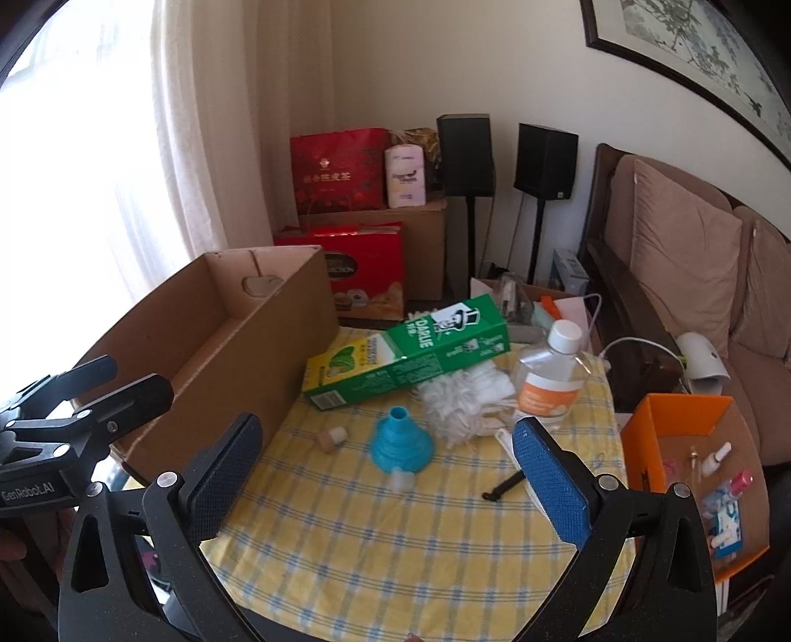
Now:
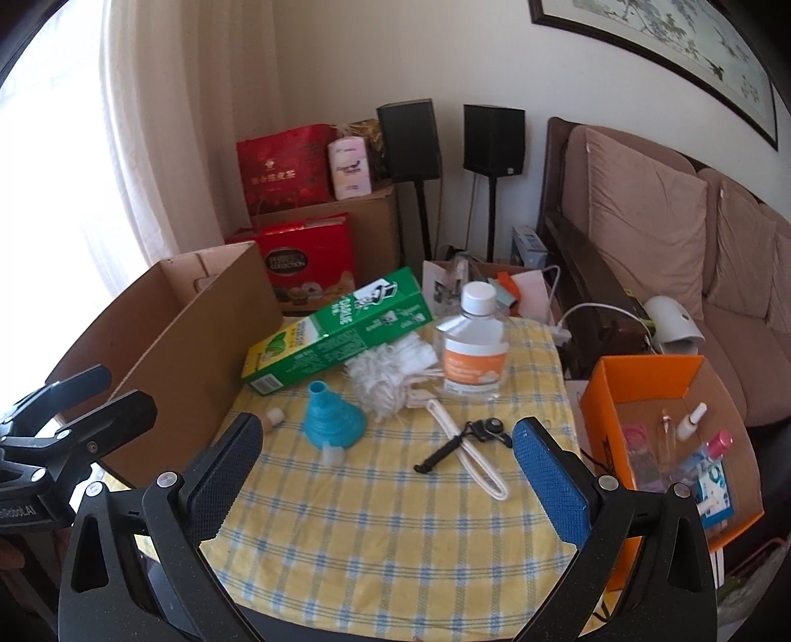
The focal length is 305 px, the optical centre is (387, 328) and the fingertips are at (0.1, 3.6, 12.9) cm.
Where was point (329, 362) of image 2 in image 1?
[401, 384]
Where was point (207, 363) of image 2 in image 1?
[267, 374]
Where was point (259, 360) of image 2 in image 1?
[323, 374]
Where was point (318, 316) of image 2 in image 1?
[391, 334]
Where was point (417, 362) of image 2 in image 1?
[494, 392]
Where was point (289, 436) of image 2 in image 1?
[353, 457]
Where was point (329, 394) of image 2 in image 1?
[408, 420]
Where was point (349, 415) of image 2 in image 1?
[423, 441]
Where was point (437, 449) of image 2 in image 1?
[506, 478]
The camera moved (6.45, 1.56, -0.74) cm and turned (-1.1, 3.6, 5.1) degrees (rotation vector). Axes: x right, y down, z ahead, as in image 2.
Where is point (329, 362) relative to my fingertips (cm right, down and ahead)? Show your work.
Same point in image 1: (401, 384)
Lens distortion: small
Corrected for the turn = (401, 384) rotated by (1.1, -3.6, -5.1) degrees = (386, 377)
Shift in x = 386 − 329 = 57 px
Pixels from centre = 386 − 387 = -1 px
Depth = (focal length × move right − pixels from centre × move ahead) / shift = (305 × 6.45 − (-1) × (-0.74)) / 57 = (1967.25 − 0.74) / 57 = 1966.51 / 57 = 34.5 cm
Right of the camera = (x − centre x) × depth / focal length = (329 − 387) × 34.5 / 305 = -6.6 cm
Down from the camera = (y − centre y) × depth / focal length = (362 − 328) × 34.5 / 305 = 3.8 cm
Offset = (right, down, depth) − fingertips = (-6.6, 3.8, 34.5) − (0.1, 3.6, 12.9) = (-6.7, 0.2, 21.6) cm
Would closing now pinch that exact spot? no
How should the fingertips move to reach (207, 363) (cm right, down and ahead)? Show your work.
Same point in image 1: (267, 374)
Lens distortion: too large to triangulate
Estimated depth ≈ 30.3 cm
Right of the camera ≈ -20.5 cm
Down from the camera ≈ 4.1 cm
Offset = (right, down, depth) − fingertips = (-20.5, 4.1, 30.3) − (0.1, 3.6, 12.9) = (-20.6, 0.5, 17.4) cm
Would closing now pinch that exact spot? no
